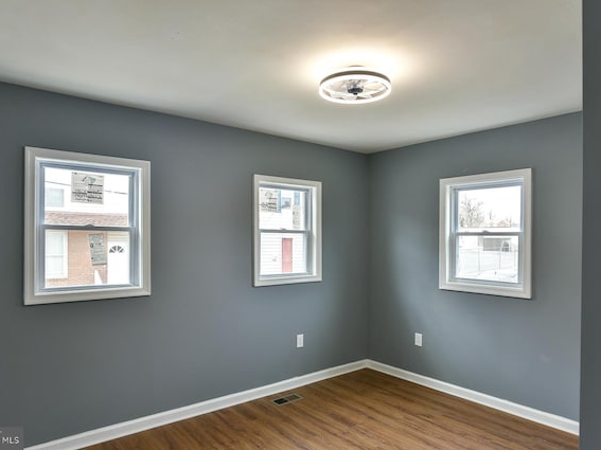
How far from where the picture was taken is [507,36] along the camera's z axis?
2.05 m

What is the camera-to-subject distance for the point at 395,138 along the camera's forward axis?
4170mm

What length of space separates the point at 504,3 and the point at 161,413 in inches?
139

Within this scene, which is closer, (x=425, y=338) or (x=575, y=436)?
(x=575, y=436)

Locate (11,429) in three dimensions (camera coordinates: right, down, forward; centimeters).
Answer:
(-192, 136, 259)

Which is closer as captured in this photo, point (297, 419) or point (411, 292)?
point (297, 419)

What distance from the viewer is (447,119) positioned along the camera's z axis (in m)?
3.49

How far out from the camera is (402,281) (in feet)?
14.9

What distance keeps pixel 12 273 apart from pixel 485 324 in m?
3.90

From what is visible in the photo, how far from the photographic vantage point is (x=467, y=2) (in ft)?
5.73

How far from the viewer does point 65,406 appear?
9.16 feet

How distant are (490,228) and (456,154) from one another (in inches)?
31.9

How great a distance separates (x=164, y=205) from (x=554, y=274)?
10.8 feet

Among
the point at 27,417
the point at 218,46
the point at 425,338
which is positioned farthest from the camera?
the point at 425,338

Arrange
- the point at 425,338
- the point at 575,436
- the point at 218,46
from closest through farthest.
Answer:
the point at 218,46
the point at 575,436
the point at 425,338

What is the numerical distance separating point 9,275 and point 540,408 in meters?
4.22

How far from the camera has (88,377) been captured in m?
2.90

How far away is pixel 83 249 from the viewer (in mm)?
2957

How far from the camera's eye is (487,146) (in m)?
3.83

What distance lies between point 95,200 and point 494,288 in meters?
3.51

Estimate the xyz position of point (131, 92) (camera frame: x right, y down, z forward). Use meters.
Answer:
(-1.21, -0.95, 2.82)

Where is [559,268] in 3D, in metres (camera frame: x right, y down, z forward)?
(2.13, 0.36, 3.35)

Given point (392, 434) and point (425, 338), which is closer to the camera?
point (392, 434)
